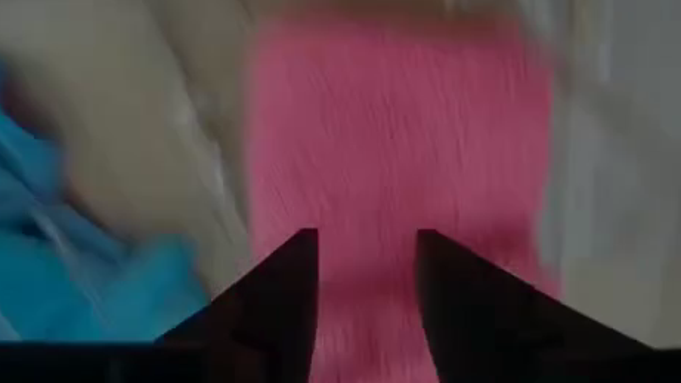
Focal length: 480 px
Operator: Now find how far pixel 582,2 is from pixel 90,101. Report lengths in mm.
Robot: They're about 183 millimeters apart.
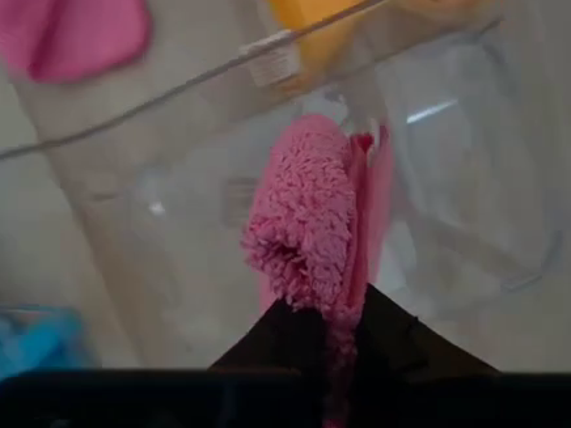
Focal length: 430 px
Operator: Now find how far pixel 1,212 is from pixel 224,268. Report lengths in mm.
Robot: They're about 132 millimeters apart.
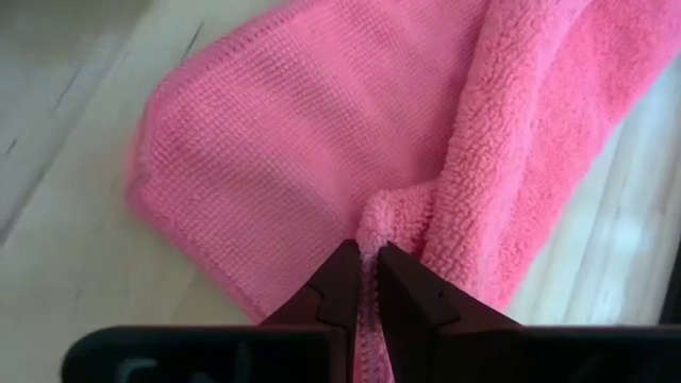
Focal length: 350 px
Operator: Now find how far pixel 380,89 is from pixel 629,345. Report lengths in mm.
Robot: They're about 108 millimeters apart.
